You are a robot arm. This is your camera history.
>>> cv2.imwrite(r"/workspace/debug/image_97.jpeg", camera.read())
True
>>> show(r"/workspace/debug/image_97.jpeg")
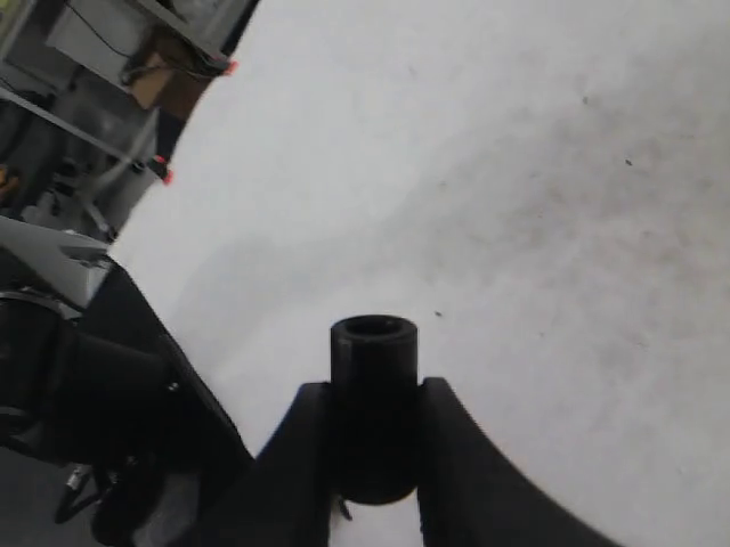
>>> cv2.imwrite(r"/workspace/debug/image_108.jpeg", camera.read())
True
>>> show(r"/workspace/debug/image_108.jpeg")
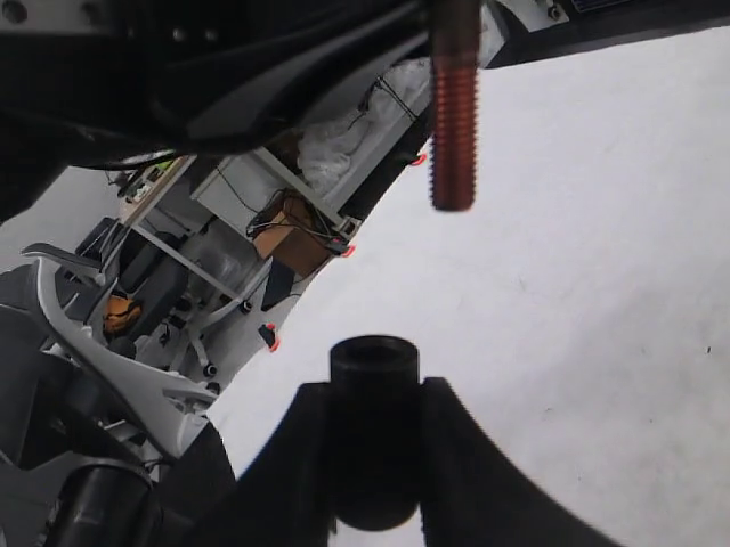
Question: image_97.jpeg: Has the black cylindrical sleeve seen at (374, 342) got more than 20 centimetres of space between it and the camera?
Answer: no

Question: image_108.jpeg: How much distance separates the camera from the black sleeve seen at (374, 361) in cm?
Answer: The depth is 10.6 centimetres.

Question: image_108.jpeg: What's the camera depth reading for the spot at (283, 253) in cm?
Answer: 222.8 centimetres, roughly.

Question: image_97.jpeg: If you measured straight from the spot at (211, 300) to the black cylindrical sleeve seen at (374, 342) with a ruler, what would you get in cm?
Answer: About 41.6 centimetres, straight-line.

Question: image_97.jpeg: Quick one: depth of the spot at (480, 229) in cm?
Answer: Estimated at 33.7 centimetres.

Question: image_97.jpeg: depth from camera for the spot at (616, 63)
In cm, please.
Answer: 31.9 centimetres or so.

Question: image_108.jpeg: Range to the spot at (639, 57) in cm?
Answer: 54.5 centimetres or so.

